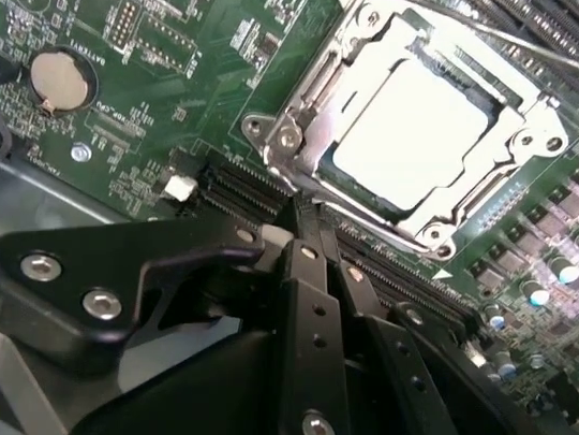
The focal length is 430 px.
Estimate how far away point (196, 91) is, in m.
0.152
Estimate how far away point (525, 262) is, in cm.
17.8
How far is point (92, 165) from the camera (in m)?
0.170
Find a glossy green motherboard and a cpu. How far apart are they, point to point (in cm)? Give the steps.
Glossy green motherboard: at (149, 119), depth: about 15.8 cm
Cpu: at (417, 126), depth: about 14.5 cm
Gap in the image plane: about 9.6 cm
Depth gap = 15.8 - 14.5 = 1.3 cm
Straight-line distance = sqrt(gap in the image plane^2 + depth gap^2) = sqrt(9.6^2 + 1.3^2) = 9.7 cm
